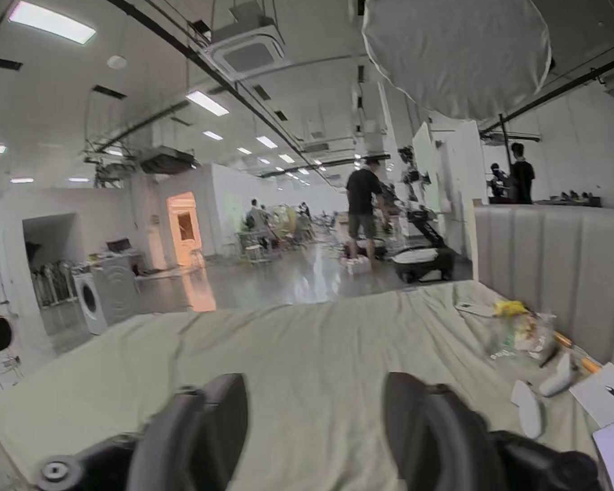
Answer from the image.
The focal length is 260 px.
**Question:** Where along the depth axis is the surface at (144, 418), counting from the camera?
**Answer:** 43.9 centimetres

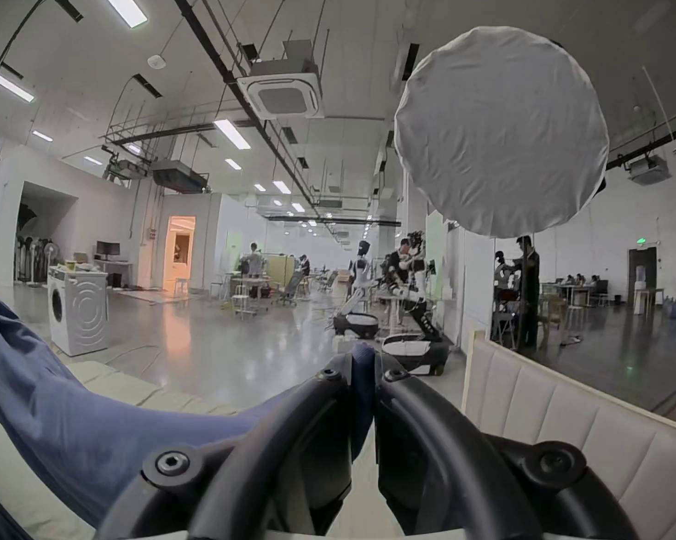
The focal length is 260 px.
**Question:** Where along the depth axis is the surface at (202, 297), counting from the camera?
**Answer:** 648.0 centimetres

